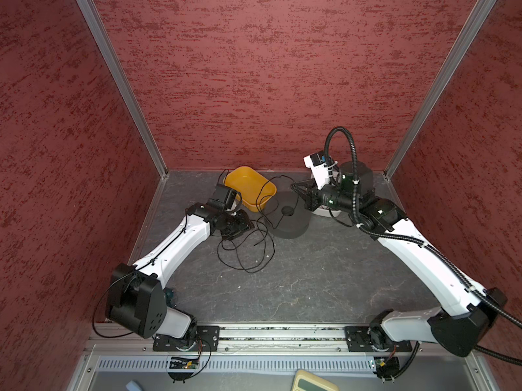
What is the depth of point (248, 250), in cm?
96.6
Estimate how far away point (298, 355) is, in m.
0.738
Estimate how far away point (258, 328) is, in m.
0.793
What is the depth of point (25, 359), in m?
0.562
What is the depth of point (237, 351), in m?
0.741
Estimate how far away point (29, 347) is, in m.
0.571
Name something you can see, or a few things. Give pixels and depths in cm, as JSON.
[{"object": "beige device at bottom", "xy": [303, 380], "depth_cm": 67.4}]
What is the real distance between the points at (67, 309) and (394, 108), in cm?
134.3
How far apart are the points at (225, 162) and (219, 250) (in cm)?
48.9
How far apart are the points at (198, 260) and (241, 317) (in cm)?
27.7
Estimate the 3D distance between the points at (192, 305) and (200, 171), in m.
0.659
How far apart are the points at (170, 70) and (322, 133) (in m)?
0.669
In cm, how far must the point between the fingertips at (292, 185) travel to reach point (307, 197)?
6.7
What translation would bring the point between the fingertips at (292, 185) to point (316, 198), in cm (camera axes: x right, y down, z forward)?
5.1, 3.6, -8.2
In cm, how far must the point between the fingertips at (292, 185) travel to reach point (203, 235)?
28.7
